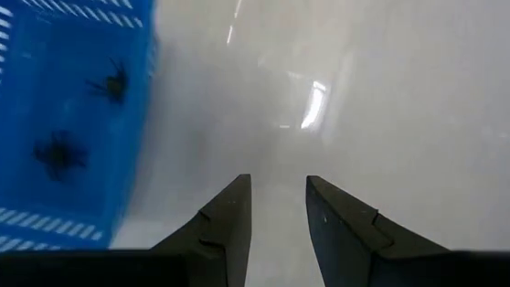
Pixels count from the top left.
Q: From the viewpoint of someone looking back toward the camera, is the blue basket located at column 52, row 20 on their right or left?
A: Right.
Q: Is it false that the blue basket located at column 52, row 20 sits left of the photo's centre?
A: No.
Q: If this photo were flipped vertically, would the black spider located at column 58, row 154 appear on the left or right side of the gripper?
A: Left.
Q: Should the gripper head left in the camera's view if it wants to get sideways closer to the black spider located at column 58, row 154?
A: Yes.
